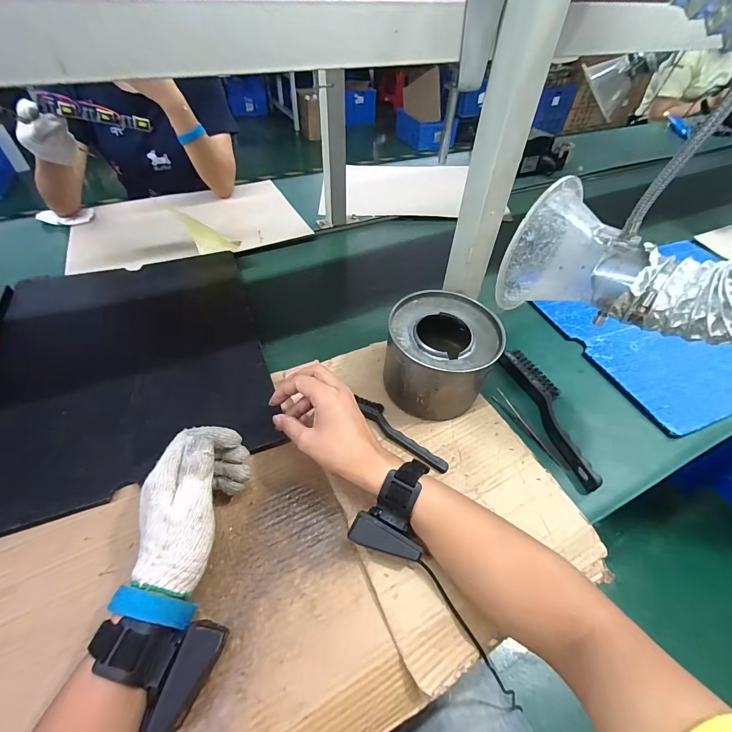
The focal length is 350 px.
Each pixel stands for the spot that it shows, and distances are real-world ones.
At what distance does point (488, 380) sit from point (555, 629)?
0.314 meters

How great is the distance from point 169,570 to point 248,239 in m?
0.638

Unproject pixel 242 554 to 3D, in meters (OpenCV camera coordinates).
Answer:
(-0.127, 0.194, 0.365)

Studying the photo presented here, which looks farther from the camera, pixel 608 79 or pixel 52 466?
pixel 608 79

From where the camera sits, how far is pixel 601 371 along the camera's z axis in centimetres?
54.6

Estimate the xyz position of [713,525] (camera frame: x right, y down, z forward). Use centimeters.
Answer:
(103.0, 47.3, 105.2)

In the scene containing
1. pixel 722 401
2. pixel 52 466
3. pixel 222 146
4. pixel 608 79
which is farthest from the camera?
pixel 608 79

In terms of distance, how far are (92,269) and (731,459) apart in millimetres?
1693

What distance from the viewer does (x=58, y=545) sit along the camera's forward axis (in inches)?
14.41

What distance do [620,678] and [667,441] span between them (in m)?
0.340

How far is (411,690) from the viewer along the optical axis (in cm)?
31.6

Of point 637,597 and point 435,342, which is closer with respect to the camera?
point 435,342

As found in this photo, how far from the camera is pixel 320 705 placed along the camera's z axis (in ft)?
0.969

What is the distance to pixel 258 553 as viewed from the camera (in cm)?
36.6

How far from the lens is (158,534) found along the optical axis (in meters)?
0.294

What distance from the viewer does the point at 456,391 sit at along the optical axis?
43.0 centimetres

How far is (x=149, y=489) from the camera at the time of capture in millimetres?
310

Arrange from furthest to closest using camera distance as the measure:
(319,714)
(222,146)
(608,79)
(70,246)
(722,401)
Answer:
1. (608,79)
2. (222,146)
3. (70,246)
4. (722,401)
5. (319,714)

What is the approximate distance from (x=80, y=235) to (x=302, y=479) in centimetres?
77.7

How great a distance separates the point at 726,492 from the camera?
1.042 metres

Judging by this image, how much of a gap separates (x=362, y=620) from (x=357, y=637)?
0.54 inches

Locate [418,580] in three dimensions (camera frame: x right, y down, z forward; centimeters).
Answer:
(5.1, 21.2, 35.0)

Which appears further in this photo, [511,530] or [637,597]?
[637,597]
